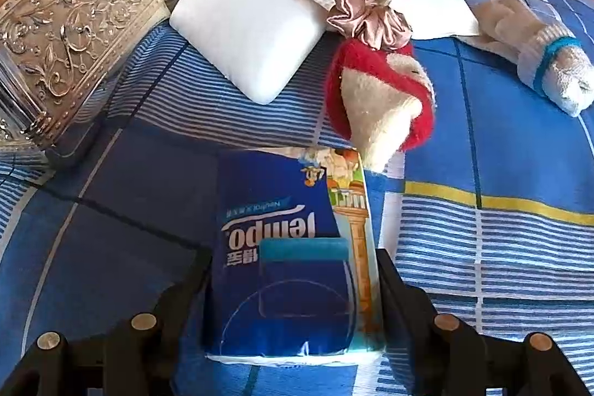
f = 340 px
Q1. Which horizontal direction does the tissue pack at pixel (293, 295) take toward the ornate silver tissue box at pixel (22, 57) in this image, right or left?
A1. left

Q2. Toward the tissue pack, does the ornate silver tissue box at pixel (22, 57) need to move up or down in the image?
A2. down

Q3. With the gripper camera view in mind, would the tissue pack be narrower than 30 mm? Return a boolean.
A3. false

